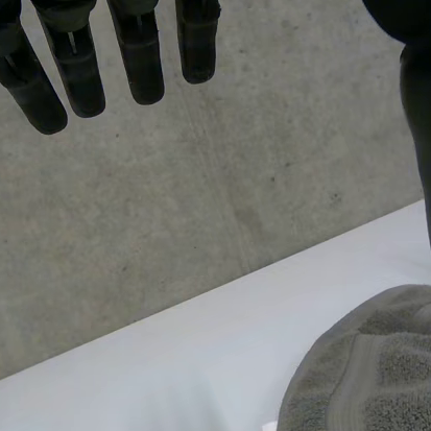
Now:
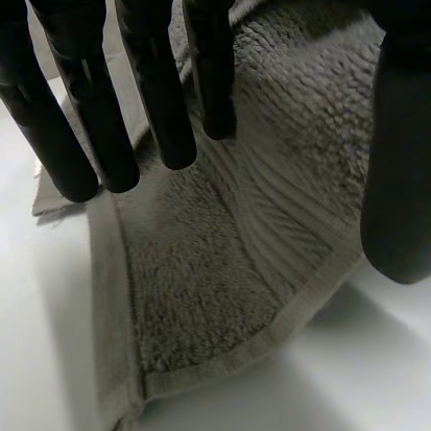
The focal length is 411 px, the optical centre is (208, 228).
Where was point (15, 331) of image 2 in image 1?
out of view
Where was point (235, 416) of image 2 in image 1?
out of view
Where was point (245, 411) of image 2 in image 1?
out of view
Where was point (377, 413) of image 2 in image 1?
out of view
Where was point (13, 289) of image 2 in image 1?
out of view
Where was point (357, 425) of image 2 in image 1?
out of view
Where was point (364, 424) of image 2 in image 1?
out of view
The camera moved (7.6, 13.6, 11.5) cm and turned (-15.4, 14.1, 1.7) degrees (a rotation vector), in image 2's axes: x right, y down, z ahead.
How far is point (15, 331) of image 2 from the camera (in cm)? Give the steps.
Match in image 1: out of view, so can't triangulate
Estimated depth ≈ 28.9 cm
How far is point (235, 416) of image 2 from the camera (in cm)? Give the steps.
Match in image 1: out of view, so can't triangulate
Estimated depth ≈ 21.1 cm
